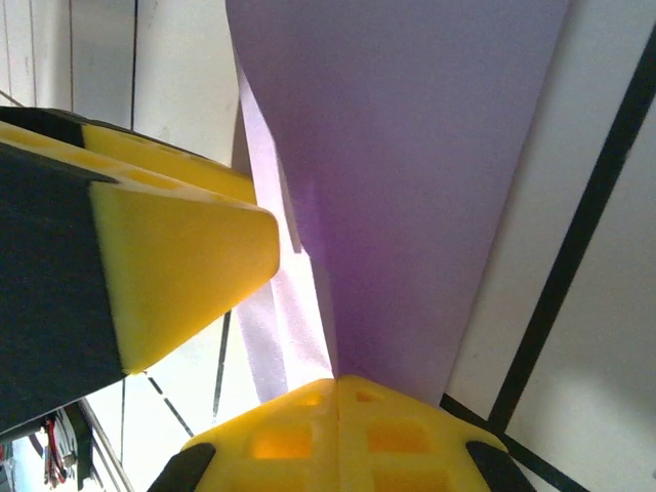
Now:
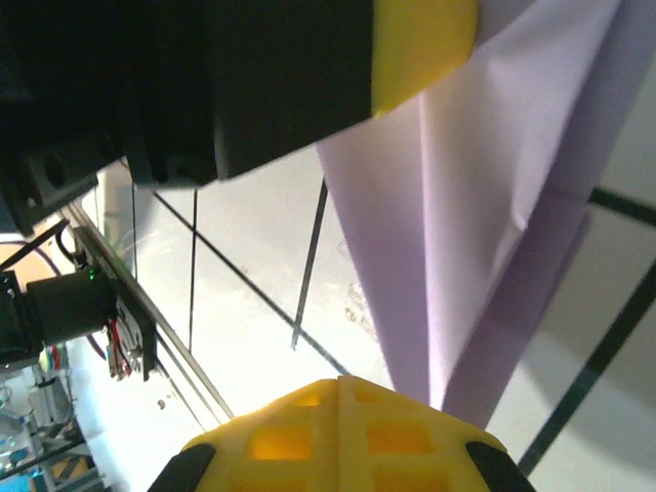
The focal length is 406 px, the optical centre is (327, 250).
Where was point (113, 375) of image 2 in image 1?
[46, 482]
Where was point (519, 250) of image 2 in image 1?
hidden
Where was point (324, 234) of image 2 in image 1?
[227, 372]
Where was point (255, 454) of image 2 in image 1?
on the gripper
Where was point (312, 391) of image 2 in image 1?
on the gripper
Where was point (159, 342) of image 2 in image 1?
[94, 448]
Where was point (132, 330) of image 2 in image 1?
[69, 434]
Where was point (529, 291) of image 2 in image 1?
hidden
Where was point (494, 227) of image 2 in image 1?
hidden
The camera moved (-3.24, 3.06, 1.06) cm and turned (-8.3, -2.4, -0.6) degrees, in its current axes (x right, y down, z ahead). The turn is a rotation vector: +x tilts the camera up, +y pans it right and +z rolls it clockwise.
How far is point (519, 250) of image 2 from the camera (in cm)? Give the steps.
Match in image 1: hidden, so can't triangulate
Depth: about 10.4 cm
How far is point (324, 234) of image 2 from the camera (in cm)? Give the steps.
Match in image 1: (227, 372)
Lens distortion: small
Corrected for the turn = (227, 372) rotated by (8.3, 2.4, 0.6) degrees = (247, 308)
Shift in x = 247 - 324 = -77 px
Pixels from centre = 247 - 327 = -80 px
Depth = (focal length * move right - pixels from centre * move ahead) / shift = (406 * (-3.24) - (-80) * 1.06) / (-77) = (-1315.44 - (-84.8)) / (-77) = -1230.64 / (-77) = 16.0 cm
